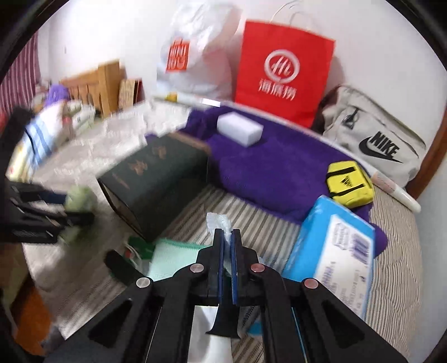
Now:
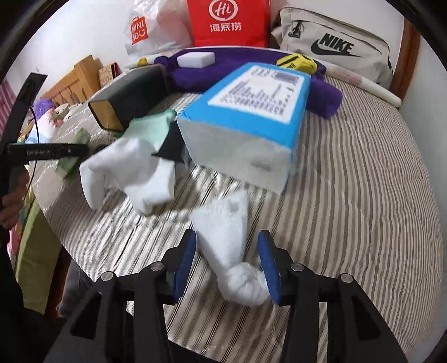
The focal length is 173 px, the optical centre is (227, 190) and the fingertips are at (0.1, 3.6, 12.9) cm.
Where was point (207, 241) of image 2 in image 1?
out of view
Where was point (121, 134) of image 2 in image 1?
[145, 252]
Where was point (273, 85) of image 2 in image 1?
[352, 273]
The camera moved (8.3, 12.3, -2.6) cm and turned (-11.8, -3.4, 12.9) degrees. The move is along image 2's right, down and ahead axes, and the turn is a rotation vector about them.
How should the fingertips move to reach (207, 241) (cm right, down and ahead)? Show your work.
Match in image 1: out of view, so can't triangulate
Estimated depth: about 11.5 cm
Right of the camera = (x - centre x) * depth / focal length = (207 - 227) * 11.5 / 173 = -1.3 cm
Down from the camera = (y - centre y) * depth / focal length = (241 - 190) * 11.5 / 173 = 3.4 cm
Offset = (right, down, depth) - fingertips = (-1.3, 3.4, 11.5) - (0.1, 3.6, 12.9) = (-1.4, -0.2, -1.4) cm
Between the fingers? yes
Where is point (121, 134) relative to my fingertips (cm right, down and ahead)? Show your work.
Match in image 1: (145, 252)
Lens distortion: too large to triangulate
Estimated depth: about 20.6 cm
Right of the camera: about -15.3 cm
Down from the camera: about -8.0 cm
Offset = (right, down, depth) - fingertips = (-15.3, -8.0, 20.6) - (0.1, 3.6, 12.9) = (-15.4, -11.6, 7.7) cm
Between the fingers? no
